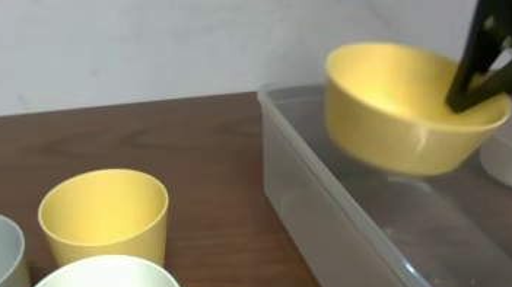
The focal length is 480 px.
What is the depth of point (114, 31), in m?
0.54
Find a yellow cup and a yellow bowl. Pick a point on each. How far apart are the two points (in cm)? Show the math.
Yellow cup: at (105, 207), depth ≈ 31.6 cm
Yellow bowl: at (397, 128), depth ≈ 29.3 cm
Difference in the image plane ≈ 19.2 cm
Depth difference = 31.6 - 29.3 = 2.3 cm
Distance = √(difference in the image plane² + depth difference²) = √(19.2² + 2.3²) = 19.3 cm
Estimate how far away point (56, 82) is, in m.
0.56
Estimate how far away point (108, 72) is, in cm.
56.3
